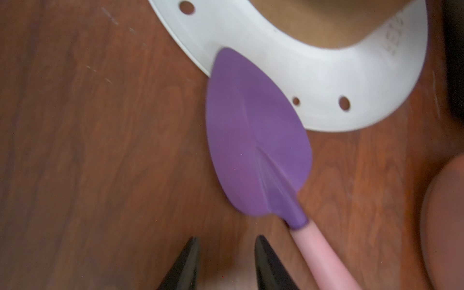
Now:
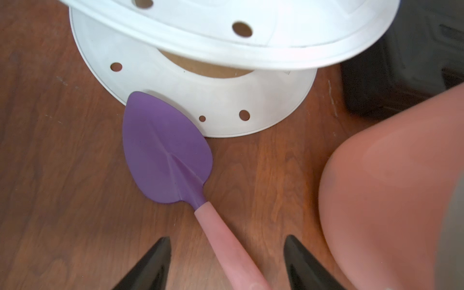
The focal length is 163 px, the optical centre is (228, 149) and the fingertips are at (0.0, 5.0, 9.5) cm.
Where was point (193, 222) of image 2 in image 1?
[283, 243]
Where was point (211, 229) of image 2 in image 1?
[324, 262]
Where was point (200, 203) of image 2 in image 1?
[302, 222]
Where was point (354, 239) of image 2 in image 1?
out of view
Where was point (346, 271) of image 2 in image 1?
out of view
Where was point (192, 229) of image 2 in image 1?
[280, 251]
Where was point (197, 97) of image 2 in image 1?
[290, 70]
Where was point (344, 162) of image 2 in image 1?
out of view
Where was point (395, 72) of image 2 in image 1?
out of view
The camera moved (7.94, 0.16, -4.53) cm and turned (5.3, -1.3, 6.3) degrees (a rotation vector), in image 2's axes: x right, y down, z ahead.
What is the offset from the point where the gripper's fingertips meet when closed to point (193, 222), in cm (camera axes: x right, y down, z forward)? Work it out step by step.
Match in image 1: (283, 243)
Lens distortion: small
With the camera's turn undone = (283, 243) rotated by (-5.3, 1.3, -6.3) degrees = (302, 258)
Shift in x = 302 − 193 = 109 px
Pixels from centre = 302 − 228 = 74 px
Depth = (focal length × move right − pixels from centre × move ahead) ÷ shift = (163 × 7.94 − 74 × (-4.53)) ÷ 109 = (1294.22 − (-335.22)) ÷ 109 = 1629.44 ÷ 109 = 14.9 cm
Right of the camera ≈ -3.1 cm
Down from the camera ≈ 6.3 cm
Offset = (right, down, depth) − fingertips = (-3.1, 6.3, 14.9) − (0.0, 5.0, 9.5) = (-3.1, 1.3, 5.4) cm
Between the fingers? no
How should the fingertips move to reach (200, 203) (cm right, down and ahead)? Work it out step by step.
Match in image 1: (302, 222)
Lens distortion: small
With the camera's turn undone = (302, 222) rotated by (-5.3, 1.3, -6.3) degrees = (319, 232)
Shift in x = 319 − 200 = 119 px
Pixels from centre = 319 − 228 = 91 px
Depth = (focal length × move right − pixels from centre × move ahead) ÷ shift = (163 × 7.94 − 91 × (-4.53)) ÷ 119 = (1294.22 − (-412.23)) ÷ 119 = 1706.45 ÷ 119 = 14.3 cm
Right of the camera ≈ -2.5 cm
Down from the camera ≈ 4.5 cm
Offset = (right, down, depth) − fingertips = (-2.5, 4.5, 14.3) − (0.0, 5.0, 9.5) = (-2.5, -0.5, 4.8) cm
Between the fingers? no
